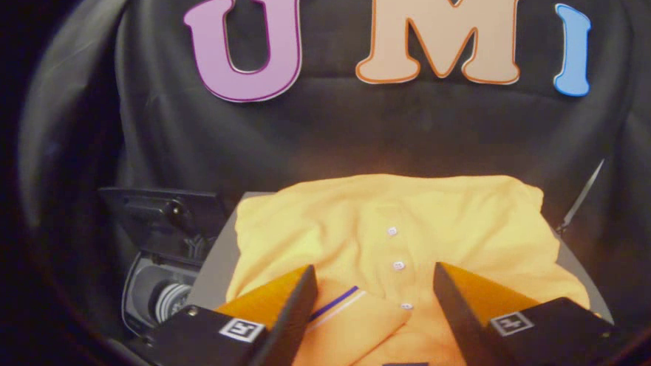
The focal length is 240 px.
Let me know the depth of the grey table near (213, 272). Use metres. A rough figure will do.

0.20 m.

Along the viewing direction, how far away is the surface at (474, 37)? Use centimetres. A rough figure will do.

29 cm.

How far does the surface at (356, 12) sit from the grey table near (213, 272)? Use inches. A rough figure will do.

18 in.

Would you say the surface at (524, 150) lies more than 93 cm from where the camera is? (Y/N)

N.

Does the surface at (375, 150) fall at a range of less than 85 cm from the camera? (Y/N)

Y.

